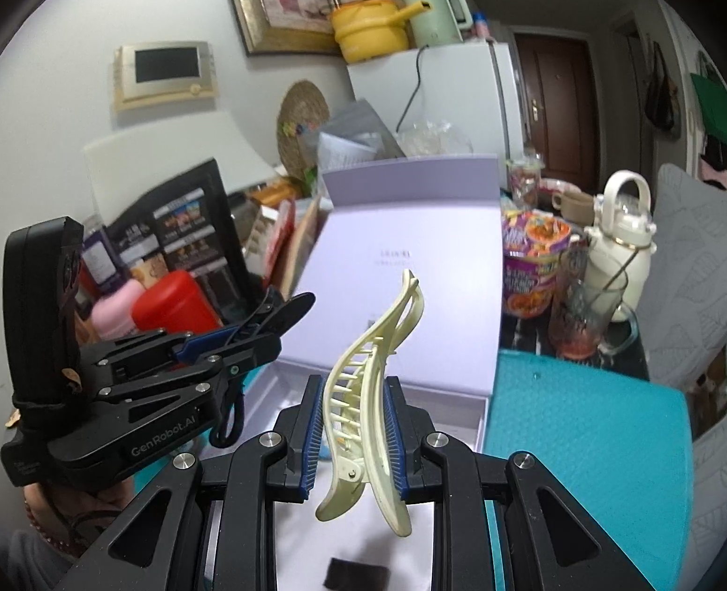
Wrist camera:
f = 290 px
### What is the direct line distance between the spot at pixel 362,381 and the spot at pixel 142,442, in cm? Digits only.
9.0

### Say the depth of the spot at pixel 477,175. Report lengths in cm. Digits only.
29.0

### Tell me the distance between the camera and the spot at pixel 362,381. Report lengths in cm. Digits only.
10.8

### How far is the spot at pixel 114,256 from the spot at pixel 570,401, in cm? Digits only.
58.3

